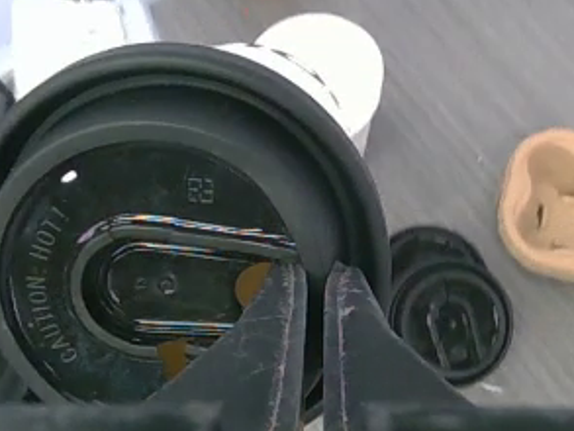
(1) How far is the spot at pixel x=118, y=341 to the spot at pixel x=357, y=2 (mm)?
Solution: Approximately 556 mm.
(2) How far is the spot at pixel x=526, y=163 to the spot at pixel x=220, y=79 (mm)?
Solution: Approximately 424 mm.
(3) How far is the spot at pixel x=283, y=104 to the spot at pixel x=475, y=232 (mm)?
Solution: Approximately 454 mm.
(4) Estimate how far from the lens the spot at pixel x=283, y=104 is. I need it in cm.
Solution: Close to 14.2 cm.
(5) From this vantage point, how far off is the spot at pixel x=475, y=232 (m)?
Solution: I'd say 0.572 m.
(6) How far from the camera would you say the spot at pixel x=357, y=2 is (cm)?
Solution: I'd say 66.2 cm.
